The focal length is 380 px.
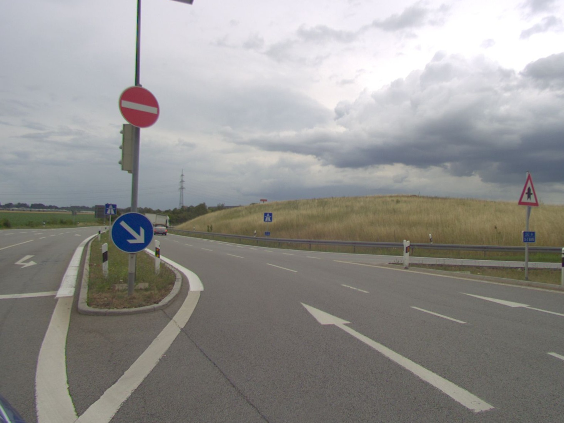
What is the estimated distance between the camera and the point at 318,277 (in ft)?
38.2

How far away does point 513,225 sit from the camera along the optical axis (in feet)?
95.6

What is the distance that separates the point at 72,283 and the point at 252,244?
24607 mm

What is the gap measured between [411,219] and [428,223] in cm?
288

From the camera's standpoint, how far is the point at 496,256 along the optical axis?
66.7 ft

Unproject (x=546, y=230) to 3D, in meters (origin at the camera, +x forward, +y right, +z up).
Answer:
(25.25, 18.11, -1.28)

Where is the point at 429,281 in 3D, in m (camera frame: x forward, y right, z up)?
(10.74, 4.22, -1.95)

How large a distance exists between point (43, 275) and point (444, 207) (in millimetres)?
42347

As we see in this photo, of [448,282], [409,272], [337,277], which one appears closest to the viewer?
[448,282]

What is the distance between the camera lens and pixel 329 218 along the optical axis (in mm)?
47715

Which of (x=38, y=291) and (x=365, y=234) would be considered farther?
(x=365, y=234)

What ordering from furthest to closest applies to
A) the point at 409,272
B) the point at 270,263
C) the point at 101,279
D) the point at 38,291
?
the point at 270,263 > the point at 409,272 > the point at 101,279 > the point at 38,291

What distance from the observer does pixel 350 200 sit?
6472 centimetres

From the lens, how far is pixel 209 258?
60.2 ft

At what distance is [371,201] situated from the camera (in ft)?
185

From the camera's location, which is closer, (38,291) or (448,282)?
(38,291)

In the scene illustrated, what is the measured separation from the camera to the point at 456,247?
841 inches

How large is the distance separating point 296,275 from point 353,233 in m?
22.6

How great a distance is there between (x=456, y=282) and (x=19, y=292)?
10815 mm

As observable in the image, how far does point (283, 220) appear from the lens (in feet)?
169

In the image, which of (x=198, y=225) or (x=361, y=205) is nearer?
(x=361, y=205)

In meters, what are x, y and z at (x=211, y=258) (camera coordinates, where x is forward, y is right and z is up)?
(17.81, -3.22, -2.13)

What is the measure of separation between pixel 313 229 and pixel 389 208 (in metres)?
14.0
